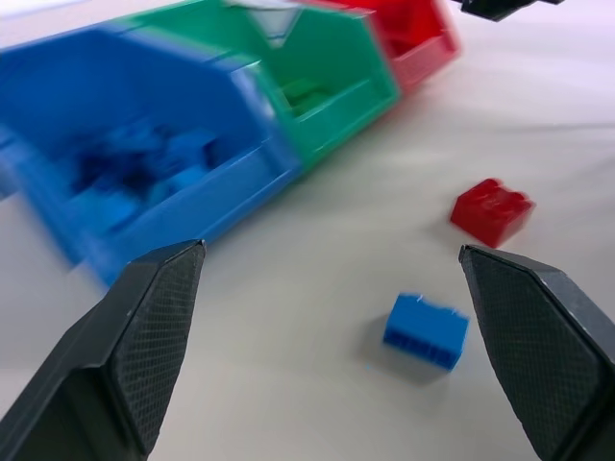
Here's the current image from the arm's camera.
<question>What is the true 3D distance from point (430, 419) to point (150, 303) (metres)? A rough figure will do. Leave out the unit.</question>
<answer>0.13</answer>
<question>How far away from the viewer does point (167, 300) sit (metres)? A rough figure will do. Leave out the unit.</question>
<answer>0.07</answer>
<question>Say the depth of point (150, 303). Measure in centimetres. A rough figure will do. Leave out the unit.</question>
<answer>7</answer>
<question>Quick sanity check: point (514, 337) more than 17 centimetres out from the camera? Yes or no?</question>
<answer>No.</answer>
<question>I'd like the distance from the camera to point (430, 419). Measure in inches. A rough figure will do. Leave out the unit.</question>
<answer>6</answer>
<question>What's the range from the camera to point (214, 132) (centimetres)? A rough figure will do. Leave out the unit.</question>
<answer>24</answer>
